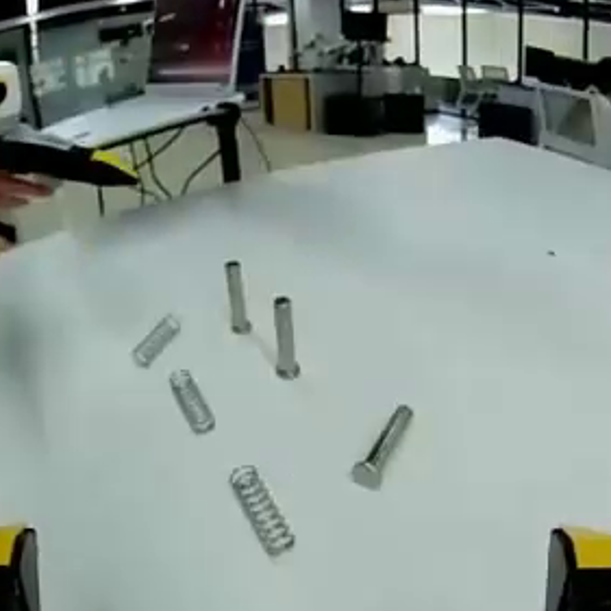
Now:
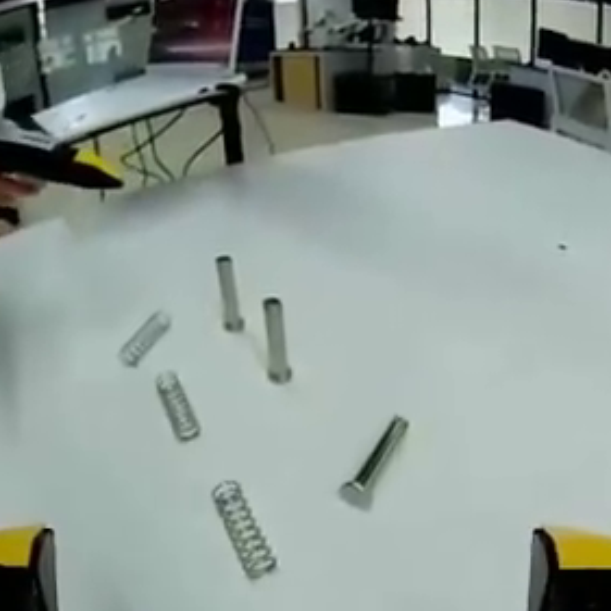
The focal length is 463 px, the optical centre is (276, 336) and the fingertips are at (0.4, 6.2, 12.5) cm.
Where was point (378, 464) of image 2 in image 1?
[386, 447]
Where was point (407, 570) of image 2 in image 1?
[419, 544]
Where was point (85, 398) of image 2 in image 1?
[99, 398]
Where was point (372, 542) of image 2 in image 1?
[384, 519]
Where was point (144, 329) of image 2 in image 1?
[155, 332]
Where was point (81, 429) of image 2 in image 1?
[97, 424]
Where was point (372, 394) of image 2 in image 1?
[377, 387]
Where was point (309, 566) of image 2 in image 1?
[325, 542]
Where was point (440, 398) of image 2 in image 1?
[441, 390]
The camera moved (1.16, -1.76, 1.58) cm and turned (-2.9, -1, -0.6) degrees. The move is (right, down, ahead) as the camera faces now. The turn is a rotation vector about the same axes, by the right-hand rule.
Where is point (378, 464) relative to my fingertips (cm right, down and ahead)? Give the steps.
Same point in image 1: (386, 447)
Lens distortion: small
With the camera's turn undone = (386, 447) rotated by (2.9, 1, 0.6) degrees = (392, 424)
Disparity in y = 424 - 464 = -40 px
Pixels from centre = 424 - 336 = 88 px
Depth = (focal length * move down - pixels from centre * move ahead) / disparity = (463 * (-1.76) - 88 * 1.58) / (-40) = (-814.88 - 139.04) / (-40) = -953.92 / (-40) = 23.8 cm
Right of the camera ≈ 5.5 cm
Down from the camera ≈ 6.9 cm
Offset = (right, down, depth) - fingertips = (5.5, 6.9, 23.8) - (0.4, 6.2, 12.5) = (5.1, 0.7, 11.3) cm
Is that point where the fingertips would close? no
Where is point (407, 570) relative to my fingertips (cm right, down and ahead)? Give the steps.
Same point in image 1: (419, 544)
Lens distortion: too large to triangulate
Estimated depth ≈ 18.9 cm
Right of the camera ≈ 6.1 cm
Down from the camera ≈ 10.9 cm
Offset = (right, down, depth) - fingertips = (6.1, 10.9, 18.9) - (0.4, 6.2, 12.5) = (5.7, 4.7, 6.4) cm
Is that point where the fingertips would close? no
